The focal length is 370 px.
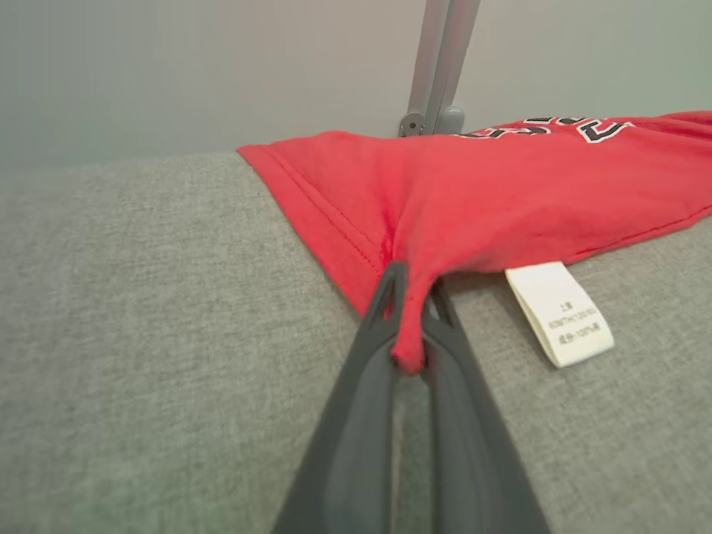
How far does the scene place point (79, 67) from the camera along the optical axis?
35.9 centimetres

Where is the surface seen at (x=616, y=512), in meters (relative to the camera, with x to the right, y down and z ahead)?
(0.061, 0.058, 0.078)

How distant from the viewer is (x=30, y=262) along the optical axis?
0.121m

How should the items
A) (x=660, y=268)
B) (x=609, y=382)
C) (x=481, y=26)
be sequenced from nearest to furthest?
1. (x=609, y=382)
2. (x=660, y=268)
3. (x=481, y=26)

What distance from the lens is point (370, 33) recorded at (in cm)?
39.5

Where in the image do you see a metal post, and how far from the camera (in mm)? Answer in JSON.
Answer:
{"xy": [436, 67], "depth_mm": 445}

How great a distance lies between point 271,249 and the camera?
131mm

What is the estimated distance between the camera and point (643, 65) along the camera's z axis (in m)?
0.494

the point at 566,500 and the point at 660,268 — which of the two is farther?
the point at 660,268

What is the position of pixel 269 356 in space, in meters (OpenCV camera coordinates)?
(-0.023, 0.024, 0.102)

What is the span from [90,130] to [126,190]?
0.340 meters

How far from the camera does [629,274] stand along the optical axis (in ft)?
0.428

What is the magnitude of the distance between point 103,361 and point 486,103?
55.2 cm

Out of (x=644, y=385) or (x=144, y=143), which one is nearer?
(x=644, y=385)

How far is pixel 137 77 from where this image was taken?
378 mm

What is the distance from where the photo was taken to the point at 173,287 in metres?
0.117

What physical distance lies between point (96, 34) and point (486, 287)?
427 mm

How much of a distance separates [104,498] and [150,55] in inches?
16.38
